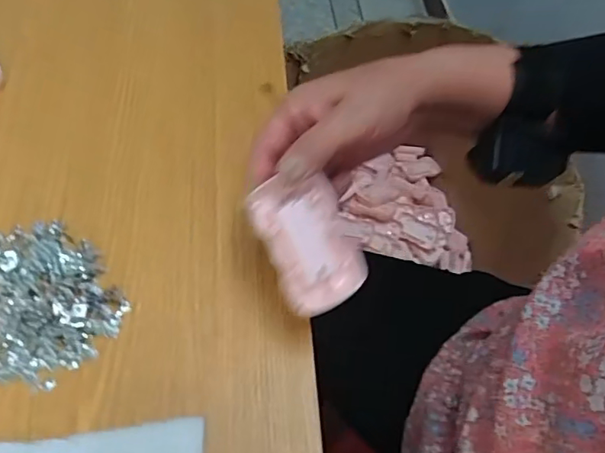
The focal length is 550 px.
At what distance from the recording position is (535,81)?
400 millimetres

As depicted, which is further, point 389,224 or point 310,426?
point 389,224

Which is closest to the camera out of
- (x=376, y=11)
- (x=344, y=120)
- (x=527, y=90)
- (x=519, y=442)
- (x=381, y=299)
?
(x=519, y=442)

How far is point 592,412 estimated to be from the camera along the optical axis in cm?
27.1

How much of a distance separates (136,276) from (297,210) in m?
0.134

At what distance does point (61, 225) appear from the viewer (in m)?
0.424

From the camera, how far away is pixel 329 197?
1.204ft

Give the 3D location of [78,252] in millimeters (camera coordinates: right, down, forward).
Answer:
(-166, 19, 410)

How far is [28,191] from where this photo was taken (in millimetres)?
445

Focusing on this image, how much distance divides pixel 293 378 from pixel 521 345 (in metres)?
0.149

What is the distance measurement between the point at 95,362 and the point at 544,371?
28.4 centimetres

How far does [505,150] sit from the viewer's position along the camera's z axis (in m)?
0.391

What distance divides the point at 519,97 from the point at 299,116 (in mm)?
162

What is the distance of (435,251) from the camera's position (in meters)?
1.113

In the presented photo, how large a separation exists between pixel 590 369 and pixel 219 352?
22.8 cm

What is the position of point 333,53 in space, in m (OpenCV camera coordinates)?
(0.058, -0.320, 1.024)

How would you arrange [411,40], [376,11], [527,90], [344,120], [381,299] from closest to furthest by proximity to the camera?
[344,120], [527,90], [381,299], [411,40], [376,11]

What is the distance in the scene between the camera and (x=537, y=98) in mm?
399

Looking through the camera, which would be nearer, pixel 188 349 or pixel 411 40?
pixel 188 349

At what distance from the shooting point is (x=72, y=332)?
0.372m

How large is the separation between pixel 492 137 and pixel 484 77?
4.2 cm

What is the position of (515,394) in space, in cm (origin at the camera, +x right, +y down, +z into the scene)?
(12.5, 9.9, 31.9)
